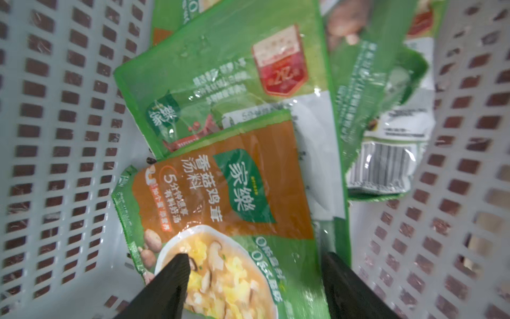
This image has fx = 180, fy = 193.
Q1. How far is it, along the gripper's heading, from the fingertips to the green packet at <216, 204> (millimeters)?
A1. 27

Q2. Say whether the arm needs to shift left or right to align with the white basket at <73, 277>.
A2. left

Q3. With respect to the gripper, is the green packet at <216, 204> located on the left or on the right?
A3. left

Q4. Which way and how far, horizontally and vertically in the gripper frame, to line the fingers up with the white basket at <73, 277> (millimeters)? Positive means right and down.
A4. [-141, 51]

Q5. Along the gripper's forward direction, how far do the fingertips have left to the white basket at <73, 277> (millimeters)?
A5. 22

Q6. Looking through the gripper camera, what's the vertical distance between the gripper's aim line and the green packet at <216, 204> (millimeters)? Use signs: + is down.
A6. -12

